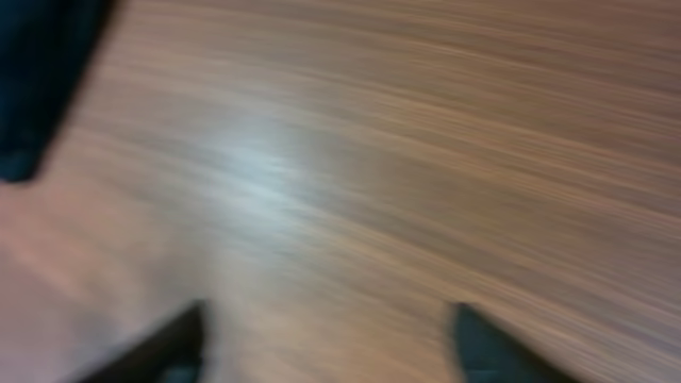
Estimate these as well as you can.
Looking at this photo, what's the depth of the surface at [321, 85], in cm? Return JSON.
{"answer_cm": 26.0}
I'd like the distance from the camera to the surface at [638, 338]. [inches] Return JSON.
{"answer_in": 6.9}
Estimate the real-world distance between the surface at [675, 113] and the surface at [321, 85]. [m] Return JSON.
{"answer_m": 0.215}
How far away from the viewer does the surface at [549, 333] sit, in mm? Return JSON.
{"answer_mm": 187}
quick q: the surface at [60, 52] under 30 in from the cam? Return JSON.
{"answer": true}
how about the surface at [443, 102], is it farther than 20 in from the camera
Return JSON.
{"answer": false}
